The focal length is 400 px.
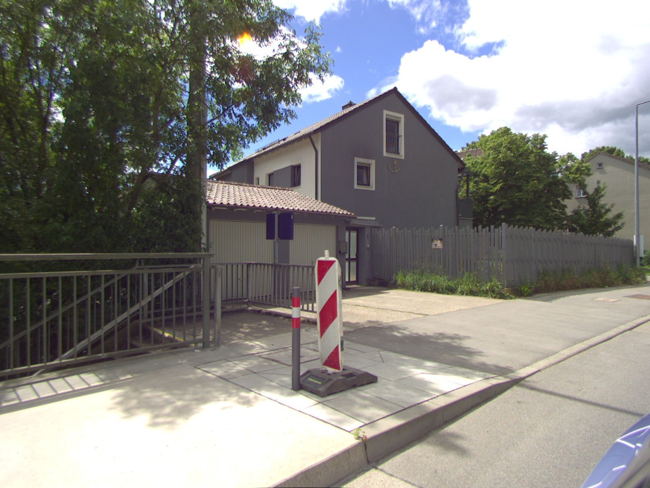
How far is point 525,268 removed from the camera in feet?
41.2

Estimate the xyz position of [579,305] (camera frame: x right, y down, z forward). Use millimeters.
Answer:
(6237, 1443, 10252)

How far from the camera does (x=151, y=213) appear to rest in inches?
282

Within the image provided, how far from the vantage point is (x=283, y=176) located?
65.5 ft

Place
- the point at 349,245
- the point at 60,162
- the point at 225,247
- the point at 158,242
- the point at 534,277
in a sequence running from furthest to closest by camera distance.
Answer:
1. the point at 349,245
2. the point at 534,277
3. the point at 225,247
4. the point at 158,242
5. the point at 60,162

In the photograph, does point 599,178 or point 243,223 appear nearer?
point 243,223

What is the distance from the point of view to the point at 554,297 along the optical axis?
37.7 feet

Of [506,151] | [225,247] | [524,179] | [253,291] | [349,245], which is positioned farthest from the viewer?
[524,179]

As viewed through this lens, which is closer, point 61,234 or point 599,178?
point 61,234

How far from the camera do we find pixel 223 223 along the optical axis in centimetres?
1075

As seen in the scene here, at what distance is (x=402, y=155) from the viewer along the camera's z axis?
65.3ft

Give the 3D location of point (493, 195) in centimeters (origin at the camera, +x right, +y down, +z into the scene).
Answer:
(1631, -452, 3988)

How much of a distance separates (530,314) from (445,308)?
5.50ft

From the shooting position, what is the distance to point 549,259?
13.5 metres

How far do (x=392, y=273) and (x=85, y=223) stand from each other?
411 inches

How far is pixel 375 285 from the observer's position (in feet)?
46.8

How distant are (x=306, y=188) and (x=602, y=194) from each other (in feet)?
108

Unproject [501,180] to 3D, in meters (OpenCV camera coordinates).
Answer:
(16.78, -5.86, 39.33)

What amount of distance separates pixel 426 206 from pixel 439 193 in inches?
45.7

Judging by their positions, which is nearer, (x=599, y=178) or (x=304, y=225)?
(x=304, y=225)

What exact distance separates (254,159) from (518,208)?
28.9m

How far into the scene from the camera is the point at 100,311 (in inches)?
271

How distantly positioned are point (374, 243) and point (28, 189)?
35.4ft
